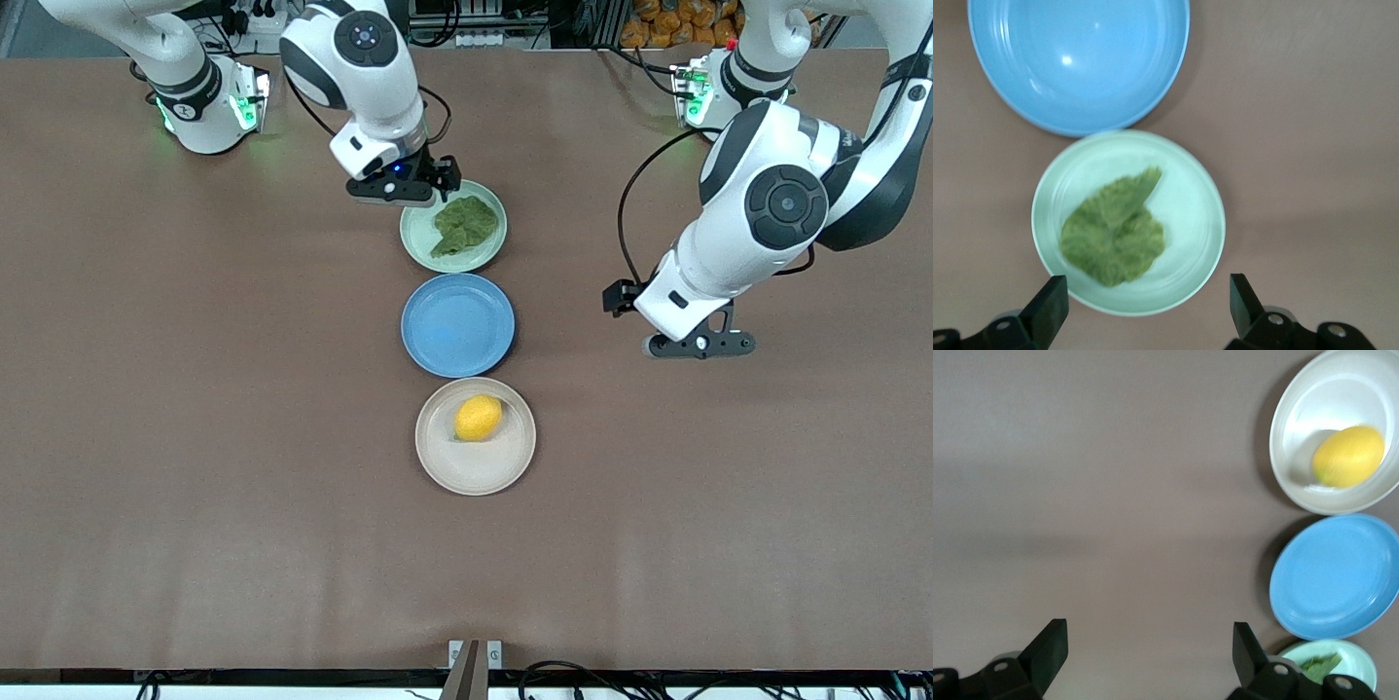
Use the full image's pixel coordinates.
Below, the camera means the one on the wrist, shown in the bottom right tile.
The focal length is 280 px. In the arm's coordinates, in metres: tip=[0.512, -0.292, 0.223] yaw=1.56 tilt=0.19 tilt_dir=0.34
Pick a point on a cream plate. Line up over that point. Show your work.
Cream plate: pixel (1297, 444)
Where the gripper would land: (1149, 530)
Error right in the image ≈ 0.192 m
Error up in the image ≈ 0.110 m
Image right, in the arm's axes = (cos(yaw), sin(yaw)) = (cos(1.56), sin(1.56)) = (0.011, 1.000)
Image up, in the arm's axes = (-sin(yaw), cos(yaw)) = (-1.000, 0.011)
Move = error right × image right + error up × image up = 0.192 × (0.011, 1.000) + 0.110 × (-1.000, 0.011) = (-0.108, 0.193) m
Target = tip + move = (0.512, -0.292) + (-0.108, 0.193) = (0.404, -0.099) m
Length of the move = √((-0.108)² + 0.193²) = 0.221 m
Lined up already (within 0.02 m)? 0.221 ≥ 0.02, so no
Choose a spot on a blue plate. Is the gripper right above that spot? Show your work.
Blue plate: pixel (1336, 576)
Where the gripper would land: (1149, 530)
Error right in the image ≈ 0.277 m
Error up in the image ≈ -0.081 m
Image right, in the arm's axes = (cos(yaw), sin(yaw)) = (cos(1.56), sin(1.56)) = (0.011, 1.000)
Image up, in the arm's axes = (-sin(yaw), cos(yaw)) = (-1.000, 0.011)
Move = error right × image right + error up × image up = 0.277 × (0.011, 1.000) + (-0.081) × (-1.000, 0.011) = (0.084, 0.276) m
Target = tip + move = (0.512, -0.292) + (0.084, 0.276) = (0.596, -0.016) m
Length of the move = √(0.084² + 0.276²) = 0.288 m
Lined up (within 0.02 m)? 0.288 ≥ 0.02, so no
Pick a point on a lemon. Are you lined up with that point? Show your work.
Lemon: pixel (1348, 455)
Where the gripper would land: (1149, 530)
Error right in the image ≈ 0.221 m
Error up in the image ≈ 0.095 m
Image right, in the arm's axes = (cos(yaw), sin(yaw)) = (cos(1.56), sin(1.56)) = (0.011, 1.000)
Image up, in the arm's axes = (-sin(yaw), cos(yaw)) = (-1.000, 0.011)
Move = error right × image right + error up × image up = 0.221 × (0.011, 1.000) + 0.095 × (-1.000, 0.011) = (-0.093, 0.222) m
Target = tip + move = (0.512, -0.292) + (-0.093, 0.222) = (0.419, -0.070) m
Length of the move = √((-0.093)² + 0.222²) = 0.241 m
Lined up (within 0.02 m)? 0.241 ≥ 0.02, so no
